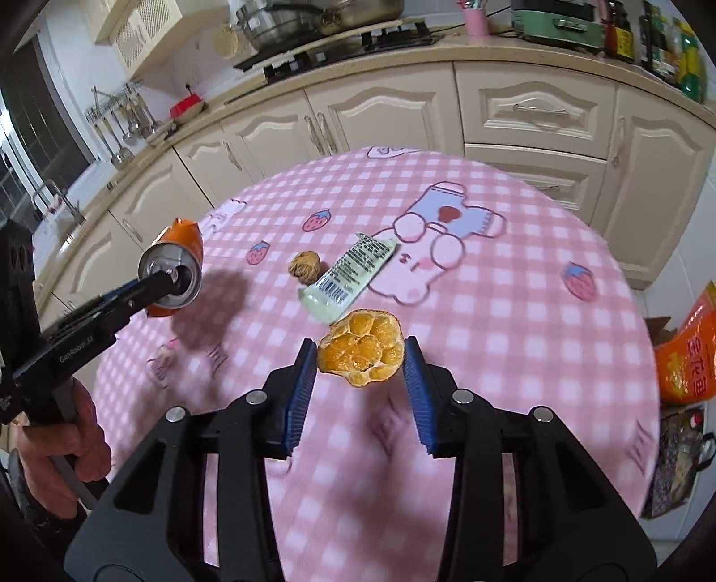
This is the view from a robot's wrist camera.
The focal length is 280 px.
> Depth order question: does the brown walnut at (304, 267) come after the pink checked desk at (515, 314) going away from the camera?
Yes
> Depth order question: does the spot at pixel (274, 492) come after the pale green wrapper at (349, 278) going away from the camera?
No
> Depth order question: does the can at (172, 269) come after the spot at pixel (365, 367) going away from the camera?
Yes
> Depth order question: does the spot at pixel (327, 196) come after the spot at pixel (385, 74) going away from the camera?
No
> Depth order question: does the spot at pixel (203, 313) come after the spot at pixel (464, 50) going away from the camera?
No
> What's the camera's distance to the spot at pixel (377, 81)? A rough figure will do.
~55 cm
